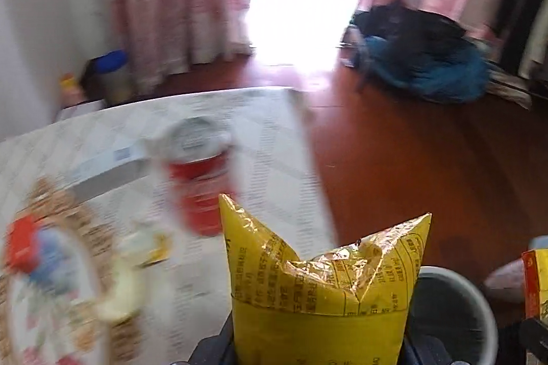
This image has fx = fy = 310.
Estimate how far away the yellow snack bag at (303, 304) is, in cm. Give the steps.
Real span ≈ 5.1 cm
Opposite edges: (231, 298), (407, 313)
Apparent span = √((407 − 231)² + (313 − 298)²) = 177 px
Distance = focal length × real span / apparent span = 310 × 5.1 / 177 = 8.9 cm
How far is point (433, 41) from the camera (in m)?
1.011
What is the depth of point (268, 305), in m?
0.082
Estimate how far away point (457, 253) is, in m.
0.881
